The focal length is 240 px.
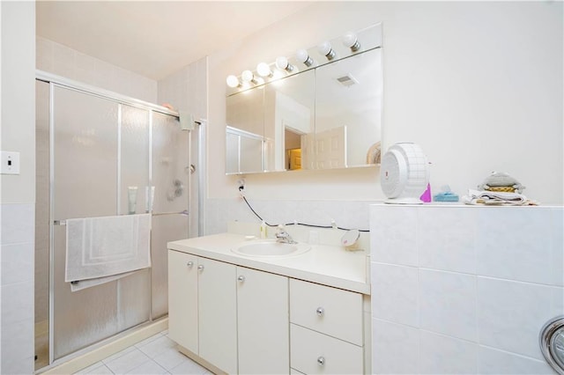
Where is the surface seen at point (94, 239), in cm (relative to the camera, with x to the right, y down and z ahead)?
(-122, 34, 156)

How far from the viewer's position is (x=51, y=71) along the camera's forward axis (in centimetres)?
203

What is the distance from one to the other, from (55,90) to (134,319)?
65.3 inches

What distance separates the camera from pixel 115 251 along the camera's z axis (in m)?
1.64

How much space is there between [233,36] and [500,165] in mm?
2054

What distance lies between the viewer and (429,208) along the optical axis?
31.9 inches

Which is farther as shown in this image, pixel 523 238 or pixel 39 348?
pixel 39 348

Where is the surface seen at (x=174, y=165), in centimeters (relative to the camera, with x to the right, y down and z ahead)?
(-94, -20, 209)

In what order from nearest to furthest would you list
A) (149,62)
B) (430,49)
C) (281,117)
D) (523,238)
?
1. (523,238)
2. (430,49)
3. (281,117)
4. (149,62)

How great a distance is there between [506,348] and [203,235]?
2.10m

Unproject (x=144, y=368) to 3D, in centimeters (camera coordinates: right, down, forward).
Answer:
(-86, 113, 149)

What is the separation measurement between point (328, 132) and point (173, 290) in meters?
1.47

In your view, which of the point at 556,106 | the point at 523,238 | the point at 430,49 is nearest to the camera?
the point at 523,238

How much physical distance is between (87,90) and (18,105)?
391 mm

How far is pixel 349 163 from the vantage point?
146 cm

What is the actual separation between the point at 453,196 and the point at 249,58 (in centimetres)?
179

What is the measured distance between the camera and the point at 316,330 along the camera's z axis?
100 cm

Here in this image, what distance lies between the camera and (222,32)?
76.7 inches

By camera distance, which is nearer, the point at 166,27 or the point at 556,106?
the point at 556,106

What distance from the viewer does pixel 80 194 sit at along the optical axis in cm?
154

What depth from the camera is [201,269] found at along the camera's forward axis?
1424mm

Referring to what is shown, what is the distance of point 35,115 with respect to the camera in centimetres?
135

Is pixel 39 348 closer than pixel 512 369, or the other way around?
pixel 512 369
